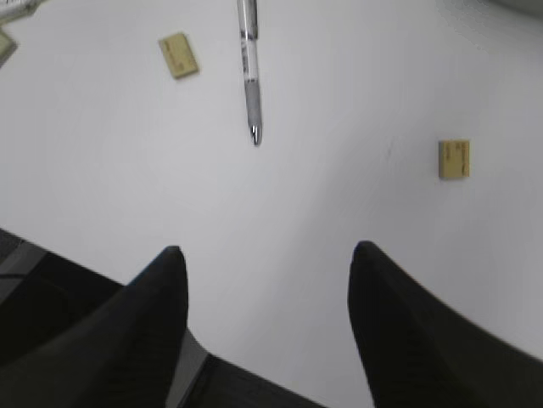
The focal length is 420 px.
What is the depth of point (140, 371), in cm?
8.2
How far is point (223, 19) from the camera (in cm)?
33.5
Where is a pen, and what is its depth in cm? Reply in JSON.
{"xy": [251, 34], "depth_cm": 32.8}
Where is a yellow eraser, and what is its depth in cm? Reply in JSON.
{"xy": [176, 50], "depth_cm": 32.8}
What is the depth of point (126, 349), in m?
0.074
